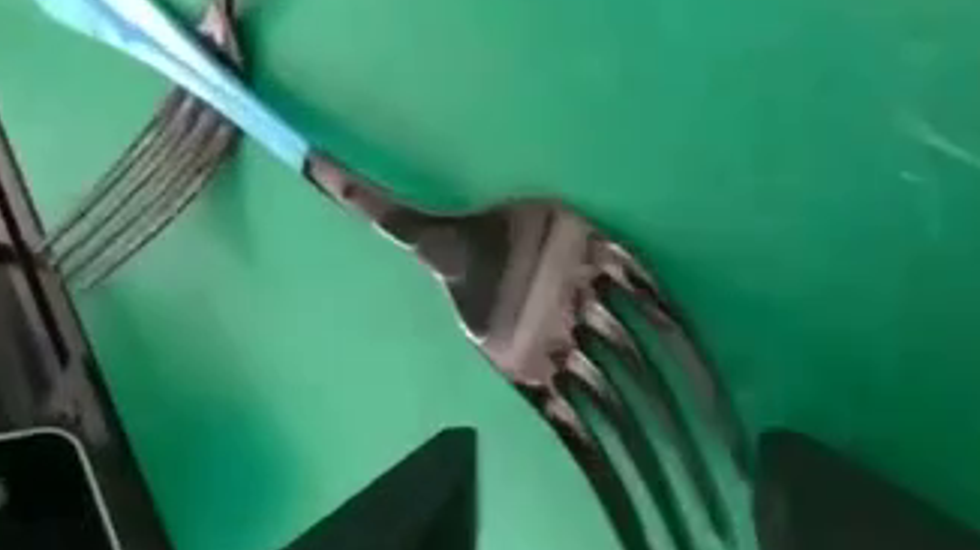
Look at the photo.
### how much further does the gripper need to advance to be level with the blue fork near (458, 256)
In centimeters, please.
2.9 cm.

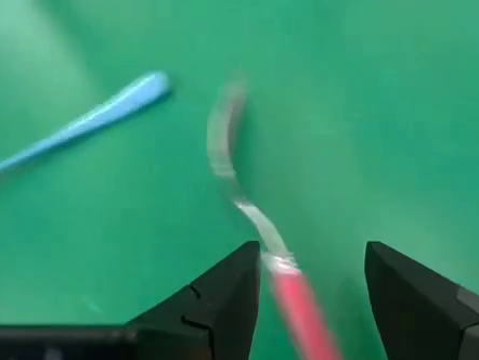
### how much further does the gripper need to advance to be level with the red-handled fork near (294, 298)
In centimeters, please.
1.2 cm.

